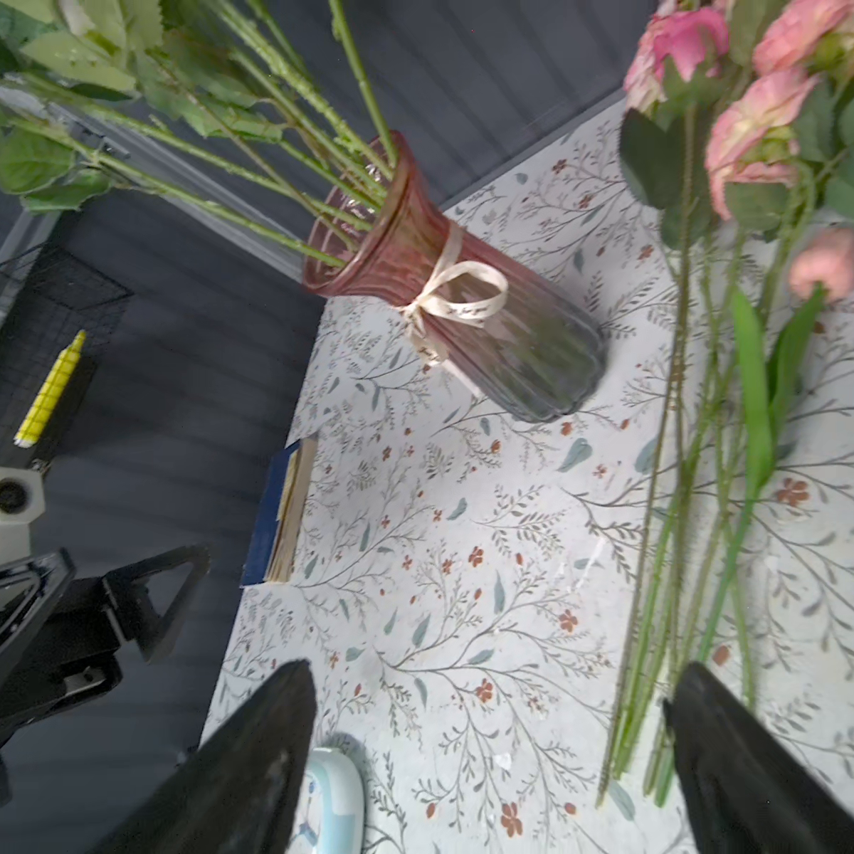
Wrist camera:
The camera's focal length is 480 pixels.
Should the end effector go left or right so it's aligned with the vase at (534, 354)? Tell me briefly.
Right, I think.
I'm the arm. In my wrist camera, how far is the peach bloom at (828, 262) above or below where I'm pointing? Answer in a sentence.
I'd say 3.9 cm up.
remaining fingertip advance to the vase at (534, 354)? Tell me briefly.
25.9 cm ahead.
I need to line up with the peach bloom at (828, 262). How far sideways? Tell me briefly.
For the peach bloom at (828, 262): 19.1 cm to the right.
